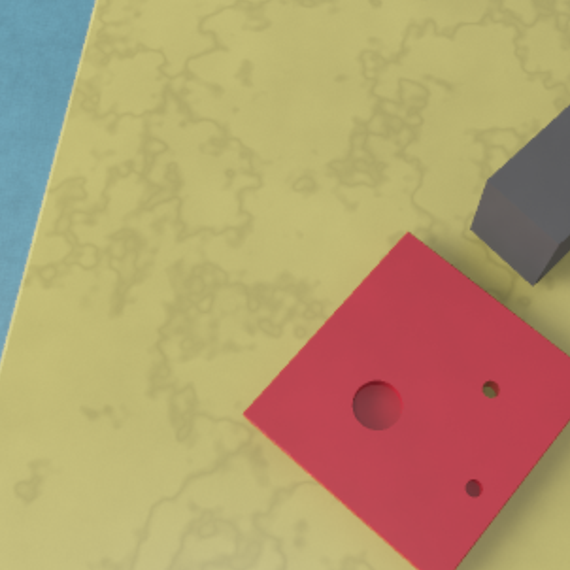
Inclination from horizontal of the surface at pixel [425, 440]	0°
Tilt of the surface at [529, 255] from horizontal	90°
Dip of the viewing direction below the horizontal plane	70°
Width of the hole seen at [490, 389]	0.006 m
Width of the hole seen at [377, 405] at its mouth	0.017 m
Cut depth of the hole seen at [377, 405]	0.006 m
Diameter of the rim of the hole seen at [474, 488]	0.006 m
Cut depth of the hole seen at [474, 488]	0.006 m
